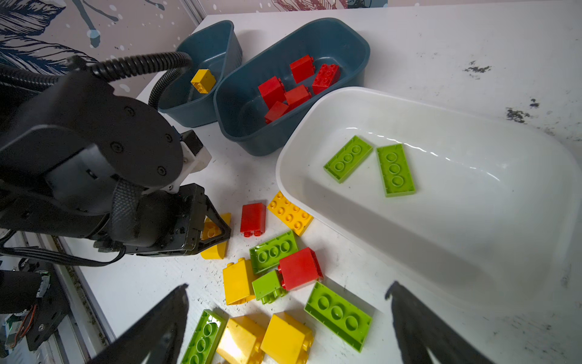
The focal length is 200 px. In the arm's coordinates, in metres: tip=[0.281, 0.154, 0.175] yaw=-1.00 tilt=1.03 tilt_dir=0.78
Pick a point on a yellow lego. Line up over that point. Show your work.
Yellow lego: at (289, 214)
Where the gripper would land: (335, 300)
Error right in the image ≈ -0.049 m
Error up in the image ≈ 0.097 m
Image right, in the arm's axes = (cos(yaw), sin(yaw)) = (cos(-1.00), sin(-1.00)) = (0.540, -0.841)
Image up, in the arm's axes = (-sin(yaw), cos(yaw)) = (0.841, 0.540)
Move = error right × image right + error up × image up = -0.049 × (0.540, -0.841) + 0.097 × (0.841, 0.540) = (0.055, 0.094) m
Goal = tip + move = (0.281, 0.154) + (0.055, 0.094) = (0.336, 0.248) m
Distance to move = √(0.055² + 0.094²) = 0.109 m
Already lined up (within 0.02 m)? 0.109 ≥ 0.02, so no
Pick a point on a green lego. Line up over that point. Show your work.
Green lego: at (344, 319)
Where the gripper would land: (335, 300)
Error right in the image ≈ 0.007 m
Error up in the image ≈ -0.017 m
Image right, in the arm's axes = (cos(yaw), sin(yaw)) = (cos(-1.00), sin(-1.00)) = (0.540, -0.841)
Image up, in the arm's axes = (-sin(yaw), cos(yaw)) = (0.841, 0.540)
Move = error right × image right + error up × image up = 0.007 × (0.540, -0.841) + (-0.017) × (0.841, 0.540) = (-0.011, -0.015) m
Goal = tip + move = (0.281, 0.154) + (-0.011, -0.015) = (0.270, 0.139) m
Distance to move = √((-0.011)² + (-0.015)²) = 0.019 m
Already lined up (within 0.02 m)? 0.019 < 0.02, so yes
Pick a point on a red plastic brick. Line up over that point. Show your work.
Red plastic brick: at (300, 269)
Where the gripper would land: (335, 300)
Error right in the image ≈ -0.032 m
Error up in the image ≈ 0.028 m
Image right, in the arm's axes = (cos(yaw), sin(yaw)) = (cos(-1.00), sin(-1.00)) = (0.540, -0.841)
Image up, in the arm's axes = (-sin(yaw), cos(yaw)) = (0.841, 0.540)
Move = error right × image right + error up × image up = -0.032 × (0.540, -0.841) + 0.028 × (0.841, 0.540) = (0.006, 0.042) m
Goal = tip + move = (0.281, 0.154) + (0.006, 0.042) = (0.287, 0.196) m
Distance to move = √(0.006² + 0.042²) = 0.042 m
Already lined up (within 0.02 m)? 0.042 ≥ 0.02, so no
